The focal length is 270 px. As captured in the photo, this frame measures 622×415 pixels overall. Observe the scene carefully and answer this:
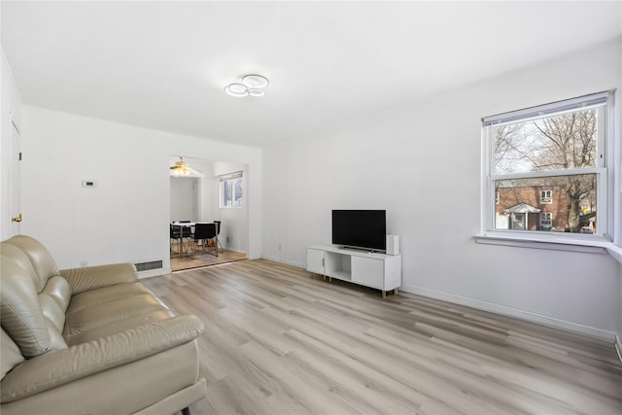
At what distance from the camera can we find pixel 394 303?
10.8ft

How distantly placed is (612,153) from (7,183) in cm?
569

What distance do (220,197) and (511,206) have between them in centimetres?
694

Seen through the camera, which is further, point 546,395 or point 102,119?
point 102,119

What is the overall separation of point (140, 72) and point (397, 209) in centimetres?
342

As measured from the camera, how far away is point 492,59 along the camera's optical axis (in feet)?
8.39

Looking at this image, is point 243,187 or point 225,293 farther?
point 243,187

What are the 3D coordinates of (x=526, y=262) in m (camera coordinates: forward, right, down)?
(2.75, 2.19, 0.56)

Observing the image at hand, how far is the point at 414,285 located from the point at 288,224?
9.19ft

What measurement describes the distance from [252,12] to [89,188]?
3.87m

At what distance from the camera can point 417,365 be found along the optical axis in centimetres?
200

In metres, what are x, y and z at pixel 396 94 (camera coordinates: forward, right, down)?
(3.37, 1.06, -1.41)

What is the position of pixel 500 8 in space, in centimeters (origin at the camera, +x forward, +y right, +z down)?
(191, 134, -141)

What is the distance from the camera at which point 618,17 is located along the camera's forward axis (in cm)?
200

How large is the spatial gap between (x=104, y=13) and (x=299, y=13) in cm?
139

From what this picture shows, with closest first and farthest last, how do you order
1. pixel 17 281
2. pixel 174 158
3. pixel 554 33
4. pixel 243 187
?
pixel 17 281 → pixel 554 33 → pixel 243 187 → pixel 174 158

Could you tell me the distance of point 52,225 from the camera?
3.84 meters

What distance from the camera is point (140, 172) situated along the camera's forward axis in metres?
4.59

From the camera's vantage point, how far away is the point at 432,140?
11.2 ft

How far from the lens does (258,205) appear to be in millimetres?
6258

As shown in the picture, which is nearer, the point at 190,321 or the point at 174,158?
the point at 190,321

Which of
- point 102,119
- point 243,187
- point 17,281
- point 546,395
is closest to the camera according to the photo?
point 17,281

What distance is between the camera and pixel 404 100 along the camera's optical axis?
3.56m
